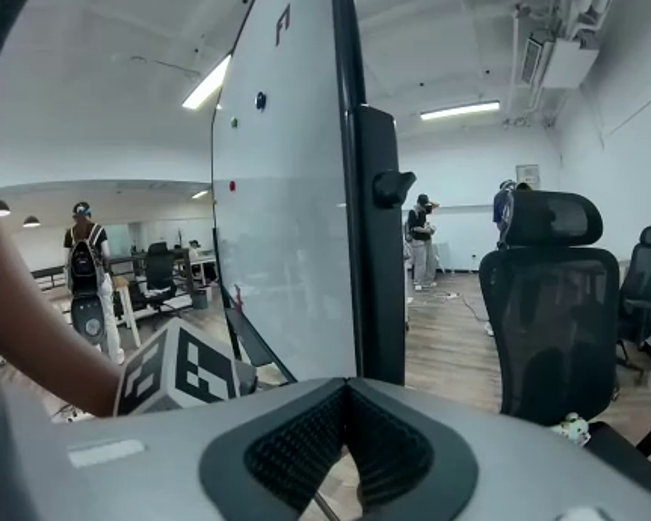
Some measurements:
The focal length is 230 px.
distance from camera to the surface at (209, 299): 3.85 metres
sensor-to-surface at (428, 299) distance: 3.09 metres
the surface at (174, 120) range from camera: 3.06 metres
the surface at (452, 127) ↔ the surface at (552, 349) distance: 4.80 metres
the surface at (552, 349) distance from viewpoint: 0.36 metres
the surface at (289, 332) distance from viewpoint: 0.35 metres
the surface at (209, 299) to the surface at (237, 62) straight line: 4.01 metres
